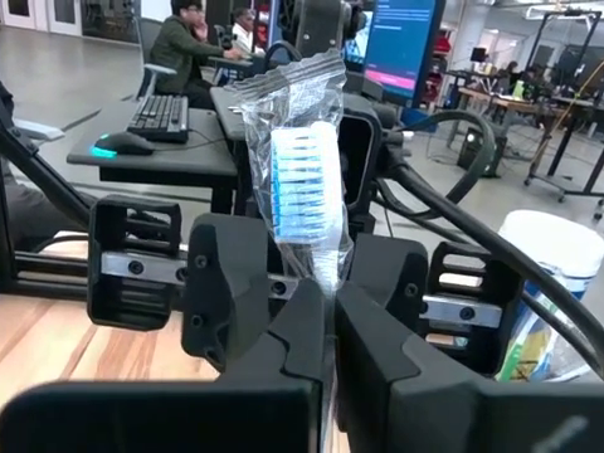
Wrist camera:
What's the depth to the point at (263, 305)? About 4.9 in from the camera.
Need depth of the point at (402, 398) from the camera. I'd estimate 2.1 in.
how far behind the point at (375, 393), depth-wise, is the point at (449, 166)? 182.4 in more distance.
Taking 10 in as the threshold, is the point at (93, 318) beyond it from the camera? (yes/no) no
